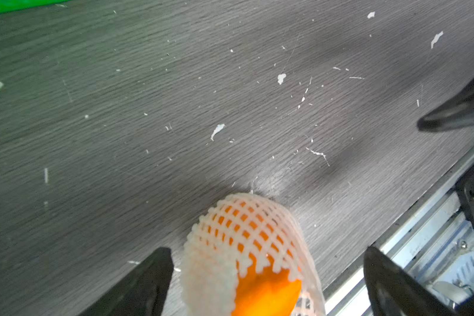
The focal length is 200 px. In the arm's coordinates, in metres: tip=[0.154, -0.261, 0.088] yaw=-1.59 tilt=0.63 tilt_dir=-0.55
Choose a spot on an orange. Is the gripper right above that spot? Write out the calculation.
Orange: pixel (265, 302)
Going straight down, the gripper lands at: (252, 246)
Gap right in the image ≈ 0.003 m
Gap up in the image ≈ -0.023 m
Image right, in the arm's axes = (cos(yaw), sin(yaw)) = (cos(-1.59), sin(-1.59)) = (-0.019, -1.000)
Image up, in the arm's axes = (-sin(yaw), cos(yaw)) = (1.000, -0.019)
Move = gap right × image right + gap up × image up = 0.003 × (-0.019, -1.000) + (-0.023) × (1.000, -0.019) = (-0.023, -0.003) m
Goal = tip + move = (0.154, -0.261) + (-0.023, -0.003) = (0.131, -0.264) m
Distance to move = √((-0.023)² + (-0.003)²) = 0.023 m
Lined up (within 0.02 m)? 0.023 ≥ 0.02, so no
